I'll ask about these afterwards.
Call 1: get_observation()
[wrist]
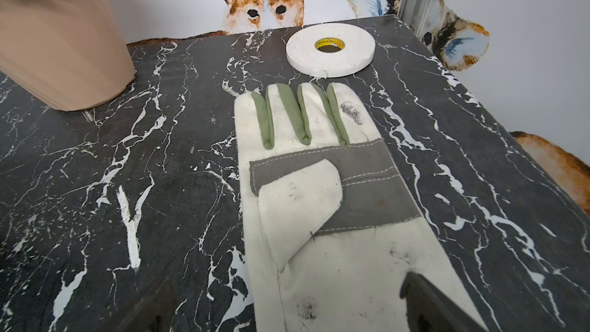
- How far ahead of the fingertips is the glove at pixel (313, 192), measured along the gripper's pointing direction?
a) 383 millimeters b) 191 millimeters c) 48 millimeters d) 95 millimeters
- d) 95 millimeters
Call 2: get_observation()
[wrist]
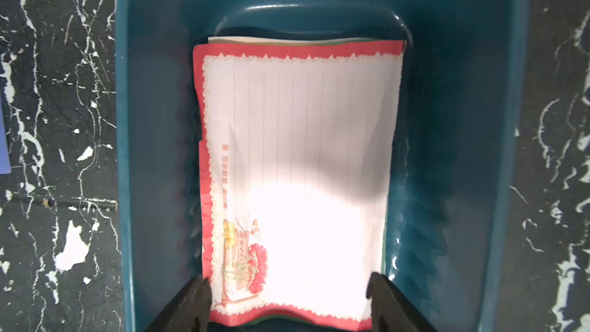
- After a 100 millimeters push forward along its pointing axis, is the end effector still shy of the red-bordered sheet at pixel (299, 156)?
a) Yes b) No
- b) No
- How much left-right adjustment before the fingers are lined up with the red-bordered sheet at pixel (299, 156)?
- 4 millimeters right
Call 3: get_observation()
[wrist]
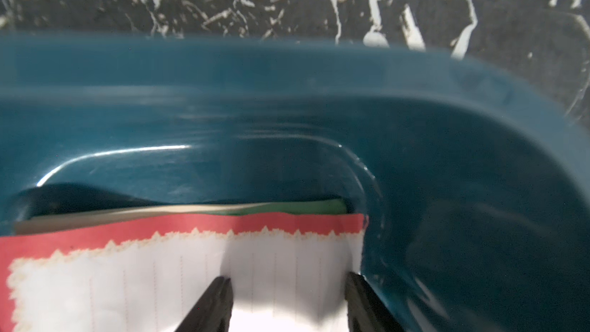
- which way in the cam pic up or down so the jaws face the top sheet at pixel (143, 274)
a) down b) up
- b) up
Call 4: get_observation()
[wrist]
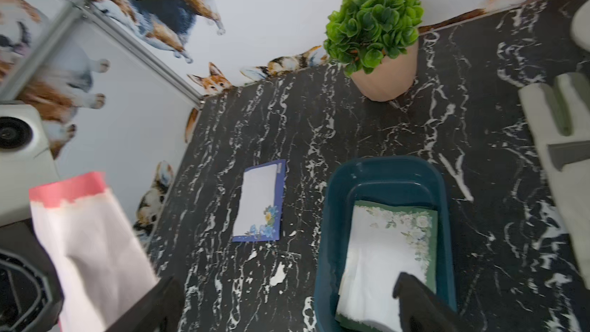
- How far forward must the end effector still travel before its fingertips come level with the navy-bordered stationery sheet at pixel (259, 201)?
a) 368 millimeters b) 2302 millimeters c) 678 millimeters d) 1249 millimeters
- a) 368 millimeters
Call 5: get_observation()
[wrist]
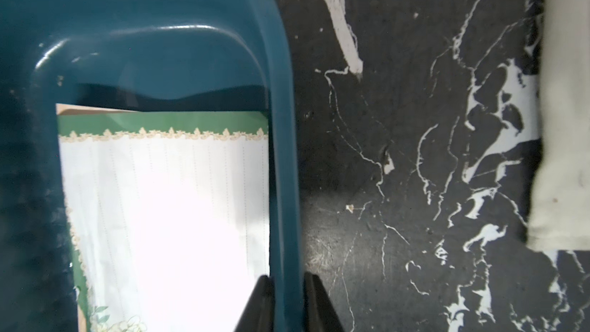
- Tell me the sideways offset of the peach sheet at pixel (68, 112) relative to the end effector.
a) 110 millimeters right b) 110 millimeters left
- b) 110 millimeters left
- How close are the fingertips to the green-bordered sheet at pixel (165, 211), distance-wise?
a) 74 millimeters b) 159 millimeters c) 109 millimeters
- a) 74 millimeters
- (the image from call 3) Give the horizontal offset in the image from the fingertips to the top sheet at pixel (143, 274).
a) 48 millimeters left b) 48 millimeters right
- a) 48 millimeters left
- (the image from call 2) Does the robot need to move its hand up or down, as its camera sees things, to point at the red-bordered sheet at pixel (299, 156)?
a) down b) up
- b) up
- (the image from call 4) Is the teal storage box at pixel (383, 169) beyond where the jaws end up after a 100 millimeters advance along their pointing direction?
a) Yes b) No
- a) Yes
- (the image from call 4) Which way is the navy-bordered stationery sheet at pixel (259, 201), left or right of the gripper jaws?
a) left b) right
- a) left
